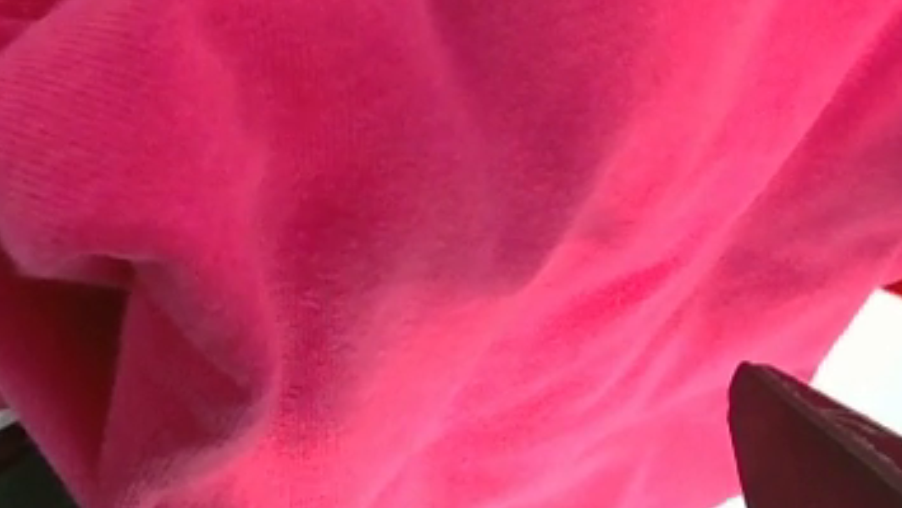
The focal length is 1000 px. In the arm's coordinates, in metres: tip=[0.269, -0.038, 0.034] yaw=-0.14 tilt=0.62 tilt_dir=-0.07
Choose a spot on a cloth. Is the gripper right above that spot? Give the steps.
Cloth: at (468, 153)
Where the gripper would land: (415, 400)
Error right in the picture ~ 0.000 m
Error up in the picture ~ 0.055 m
Picture right, in the arm's axes = (cos(yaw), sin(yaw)) = (cos(-0.14), sin(-0.14)) = (0.990, -0.140)
Picture up, in the arm's axes = (-sin(yaw), cos(yaw)) = (0.140, 0.990)
Move = error right * picture right + error up * picture up = 0.000 * (0.990, -0.140) + 0.055 * (0.140, 0.990) = (0.008, 0.054) m
Goal = tip + move = (0.269, -0.038) + (0.008, 0.054) = (0.277, 0.016) m
Length of the move = sqrt(0.008**2 + 0.054**2) = 0.055 m
Lined up (within 0.02 m)? 0.055 >= 0.02, so no
